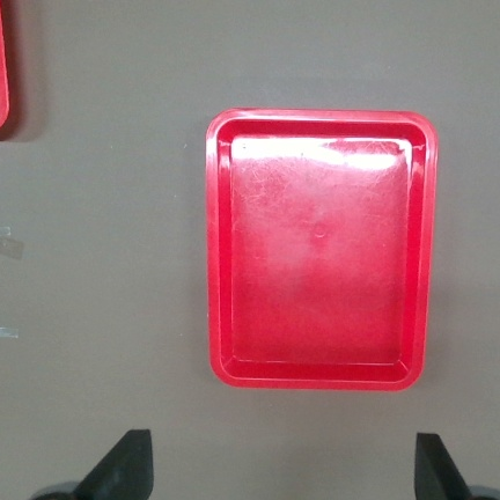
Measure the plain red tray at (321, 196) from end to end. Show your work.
Physical span ≈ 32.7 cm
Opposite edges: (316, 387), (322, 112)
Apparent span = √((322 - 316)² + (387 - 112)²) = 275 px
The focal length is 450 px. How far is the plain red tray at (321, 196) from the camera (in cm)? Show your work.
Distance from the camera = focal length · physical span / apparent span = 450 · 32.7 / 275 = 53.5 cm
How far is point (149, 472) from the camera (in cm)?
15.1
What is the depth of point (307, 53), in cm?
51.8
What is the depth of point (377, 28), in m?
0.512
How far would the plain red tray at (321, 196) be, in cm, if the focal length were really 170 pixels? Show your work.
Distance from the camera = focal length · physical span / apparent span = 170 · 32.7 / 275 = 20.2 cm
